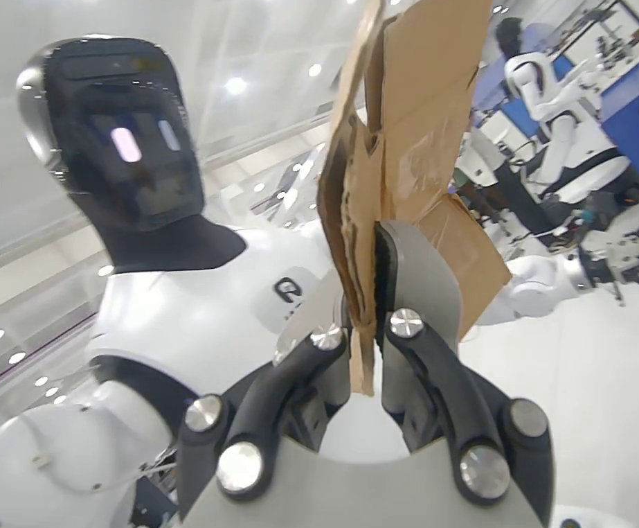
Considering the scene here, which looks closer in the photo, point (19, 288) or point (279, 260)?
point (279, 260)

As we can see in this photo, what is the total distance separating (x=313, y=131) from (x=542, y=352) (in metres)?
5.878

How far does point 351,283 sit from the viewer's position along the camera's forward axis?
96 mm

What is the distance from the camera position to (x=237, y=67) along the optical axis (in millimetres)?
4938

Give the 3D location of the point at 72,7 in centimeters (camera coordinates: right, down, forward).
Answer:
(-258.8, -266.0, 338.7)

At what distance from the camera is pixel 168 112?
1.321ft

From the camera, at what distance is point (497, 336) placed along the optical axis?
231.8 centimetres

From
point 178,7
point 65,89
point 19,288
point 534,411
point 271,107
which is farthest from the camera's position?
point 271,107

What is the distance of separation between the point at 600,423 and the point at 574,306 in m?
0.868

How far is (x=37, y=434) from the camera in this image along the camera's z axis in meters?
0.299

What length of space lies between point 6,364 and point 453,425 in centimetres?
700.8

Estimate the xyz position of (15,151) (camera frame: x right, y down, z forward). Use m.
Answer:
(-3.482, -1.284, 3.928)

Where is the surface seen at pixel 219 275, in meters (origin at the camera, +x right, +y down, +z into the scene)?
(-0.113, 0.012, 0.408)

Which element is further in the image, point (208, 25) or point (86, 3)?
point (208, 25)

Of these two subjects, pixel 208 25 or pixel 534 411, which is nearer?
pixel 534 411

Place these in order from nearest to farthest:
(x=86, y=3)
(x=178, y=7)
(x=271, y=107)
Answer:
(x=86, y=3)
(x=178, y=7)
(x=271, y=107)

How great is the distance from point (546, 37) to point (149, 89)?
246.82 inches

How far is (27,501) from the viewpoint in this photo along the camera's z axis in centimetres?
27.0

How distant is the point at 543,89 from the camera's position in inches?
74.76

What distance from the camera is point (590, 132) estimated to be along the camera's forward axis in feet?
7.071

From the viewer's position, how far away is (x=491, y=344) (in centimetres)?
229.5

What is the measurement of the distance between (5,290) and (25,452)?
224.70 inches

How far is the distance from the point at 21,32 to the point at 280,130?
387.0 cm
